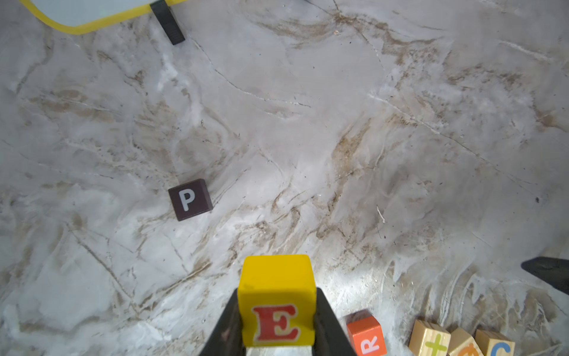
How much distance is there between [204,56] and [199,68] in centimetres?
1.3

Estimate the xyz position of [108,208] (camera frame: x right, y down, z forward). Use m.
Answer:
(-0.165, 0.020, 0.191)

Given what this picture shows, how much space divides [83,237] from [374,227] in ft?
0.939

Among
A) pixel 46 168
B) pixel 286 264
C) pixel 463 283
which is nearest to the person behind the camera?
pixel 286 264

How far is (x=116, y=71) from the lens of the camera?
191 millimetres

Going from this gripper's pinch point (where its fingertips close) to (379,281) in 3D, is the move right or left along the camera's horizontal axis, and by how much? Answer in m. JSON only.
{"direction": "right", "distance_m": 0.103}

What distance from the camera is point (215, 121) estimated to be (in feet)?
0.648

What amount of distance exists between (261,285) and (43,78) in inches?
10.73

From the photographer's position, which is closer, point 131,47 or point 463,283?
point 131,47

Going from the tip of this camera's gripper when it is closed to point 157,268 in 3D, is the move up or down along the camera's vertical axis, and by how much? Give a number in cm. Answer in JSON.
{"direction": "down", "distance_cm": 2.5}

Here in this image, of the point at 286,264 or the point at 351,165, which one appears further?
the point at 351,165

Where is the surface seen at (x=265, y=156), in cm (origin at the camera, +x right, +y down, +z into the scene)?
(-1.6, -2.7, 20.1)

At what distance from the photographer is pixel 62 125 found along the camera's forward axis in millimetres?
187

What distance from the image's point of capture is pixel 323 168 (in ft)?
0.675

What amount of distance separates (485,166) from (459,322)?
0.161m

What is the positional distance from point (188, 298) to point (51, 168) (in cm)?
17.2

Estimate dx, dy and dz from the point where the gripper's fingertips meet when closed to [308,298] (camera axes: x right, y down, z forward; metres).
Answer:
(0.010, -0.011, -0.020)

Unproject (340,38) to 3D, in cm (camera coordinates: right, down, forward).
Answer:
(6.2, -14.2, 20.7)

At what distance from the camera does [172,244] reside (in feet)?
0.640

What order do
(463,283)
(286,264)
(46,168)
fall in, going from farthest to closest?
(463,283) > (46,168) > (286,264)

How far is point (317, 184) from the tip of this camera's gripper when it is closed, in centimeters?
12.7

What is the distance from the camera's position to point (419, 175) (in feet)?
0.699

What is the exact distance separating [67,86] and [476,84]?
16.34 inches

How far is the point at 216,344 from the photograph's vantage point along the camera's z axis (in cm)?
6.3

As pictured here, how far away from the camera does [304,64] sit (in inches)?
8.03

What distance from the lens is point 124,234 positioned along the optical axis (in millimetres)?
192

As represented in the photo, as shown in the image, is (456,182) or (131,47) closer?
(131,47)
